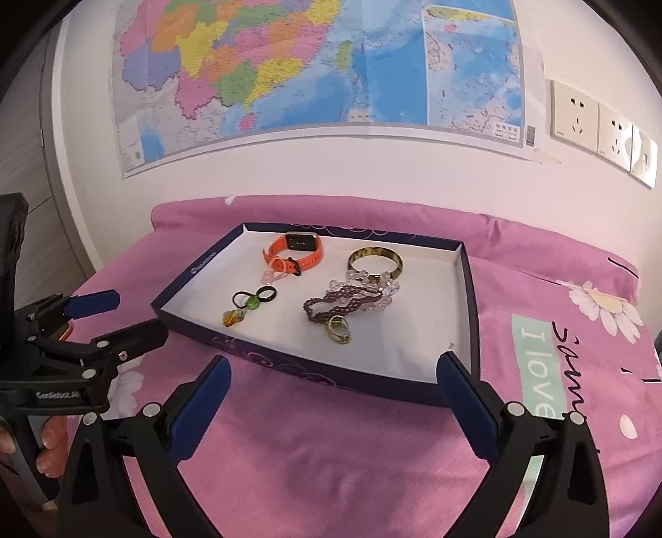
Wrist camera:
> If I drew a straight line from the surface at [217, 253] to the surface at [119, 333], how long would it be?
The vector from the surface at [217, 253] to the surface at [119, 333] has a length of 8.7 in.
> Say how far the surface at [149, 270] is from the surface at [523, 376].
The actual distance between the surface at [149, 270] and the surface at [523, 376] is close to 19.6 in.
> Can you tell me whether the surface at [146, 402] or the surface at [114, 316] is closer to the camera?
Of the surface at [146, 402] and the surface at [114, 316], the one in front from the camera's view is the surface at [146, 402].
